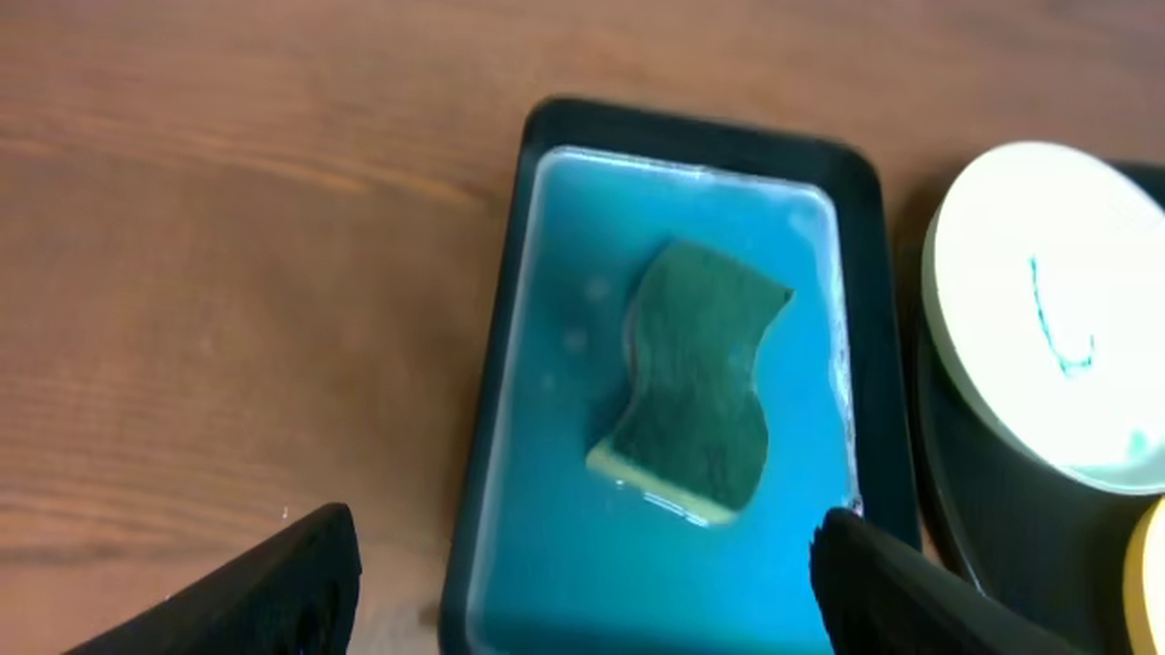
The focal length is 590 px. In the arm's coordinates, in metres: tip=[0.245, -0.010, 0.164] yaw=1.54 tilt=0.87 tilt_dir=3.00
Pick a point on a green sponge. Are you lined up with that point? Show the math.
Green sponge: pixel (685, 446)
Going straight down, the gripper lands at: (529, 565)
Offset right in the picture ≈ 0.064 m
Offset up in the picture ≈ 0.048 m
Picture right, in the arm's axes = (cos(yaw), sin(yaw)) = (cos(1.54), sin(1.54)) = (0.031, 1.000)
Picture up, in the arm's axes = (-sin(yaw), cos(yaw)) = (-1.000, 0.031)
Move = offset right × picture right + offset up × picture up = 0.064 × (0.031, 1.000) + 0.048 × (-1.000, 0.031) = (-0.046, 0.065) m
Target = tip + move = (0.245, -0.010) + (-0.046, 0.065) = (0.199, 0.055) m
Length of the move = √((-0.046)² + 0.065²) = 0.080 m
Lined up (within 0.02 m)? 0.080 ≥ 0.02, so no
